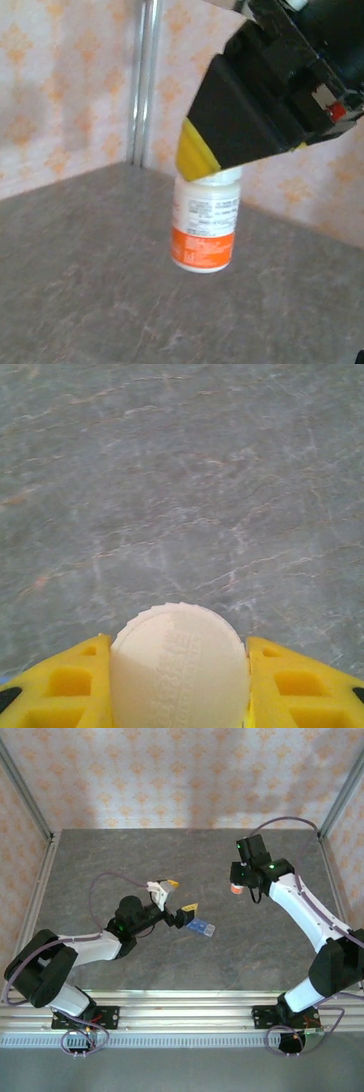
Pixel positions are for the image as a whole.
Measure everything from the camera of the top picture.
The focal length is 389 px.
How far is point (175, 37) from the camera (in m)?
0.71
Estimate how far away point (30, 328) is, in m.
0.37
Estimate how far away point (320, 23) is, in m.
0.17
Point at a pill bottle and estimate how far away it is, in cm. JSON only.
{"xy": [205, 227], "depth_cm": 25.0}
